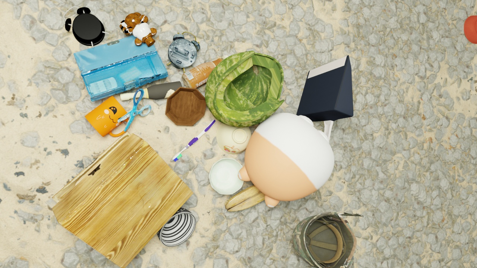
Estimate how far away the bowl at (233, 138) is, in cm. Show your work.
Edge pixels: (216, 134), (251, 134)
Physical span: about 11.4 cm
Span in pixels = 251 - 216 = 35 px
Focal length: about 340 px
Distance from the camera = focal length * physical span / span in pixels = 340 * 11.4 / 35 = 110.7 cm
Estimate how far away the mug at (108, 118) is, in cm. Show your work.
Edge pixels: (98, 105), (121, 134)
Physical span: about 11.0 cm
Span in pixels = sqrt((121 - 98)^2 + (134 - 105)^2) = 37 px
Distance from the camera = focal length * physical span / span in pixels = 340 * 11.0 / 37 = 101.1 cm
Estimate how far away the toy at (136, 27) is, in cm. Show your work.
Edge pixels: (127, 15), (154, 43)
Physical span: about 11.5 cm
Span in pixels = sqrt((154 - 127)^2 + (43 - 15)^2) = 39 px
Distance from the camera = focal length * physical span / span in pixels = 340 * 11.5 / 39 = 100.3 cm
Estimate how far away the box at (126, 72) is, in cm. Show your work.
Edge pixels: (82, 78), (157, 52)
Physical span: about 23.4 cm
Span in pixels = sqrt((157 - 82)^2 + (78 - 52)^2) = 79 px
Distance from the camera = focal length * physical span / span in pixels = 340 * 23.4 / 79 = 100.7 cm
